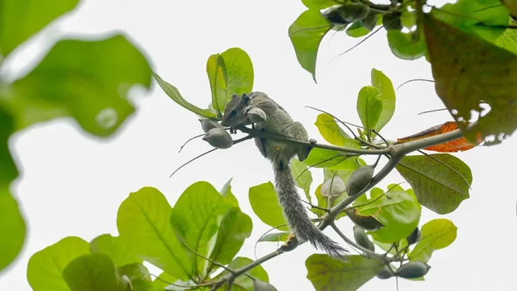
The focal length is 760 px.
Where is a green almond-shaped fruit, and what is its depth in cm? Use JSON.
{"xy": [412, 269], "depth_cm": 90.4}
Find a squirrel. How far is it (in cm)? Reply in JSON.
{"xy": [281, 162], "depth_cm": 116.7}
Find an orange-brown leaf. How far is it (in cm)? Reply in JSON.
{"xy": [443, 146], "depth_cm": 87.0}
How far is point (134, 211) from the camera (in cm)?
91.2
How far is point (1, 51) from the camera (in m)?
0.42
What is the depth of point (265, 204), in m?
1.03
